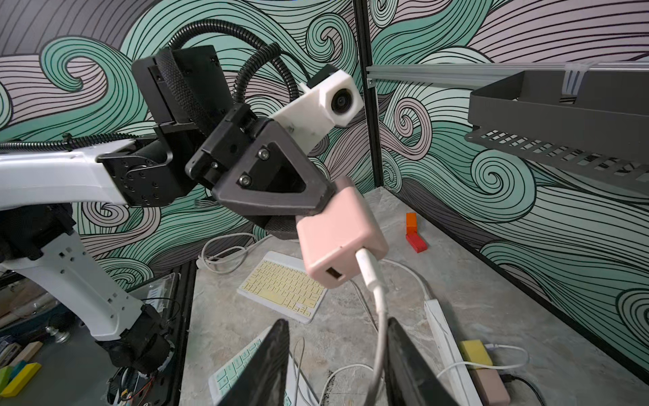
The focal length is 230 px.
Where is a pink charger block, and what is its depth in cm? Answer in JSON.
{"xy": [337, 242], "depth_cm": 11.4}
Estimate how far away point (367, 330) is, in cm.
47.8
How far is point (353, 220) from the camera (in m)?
0.115
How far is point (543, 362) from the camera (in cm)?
37.2
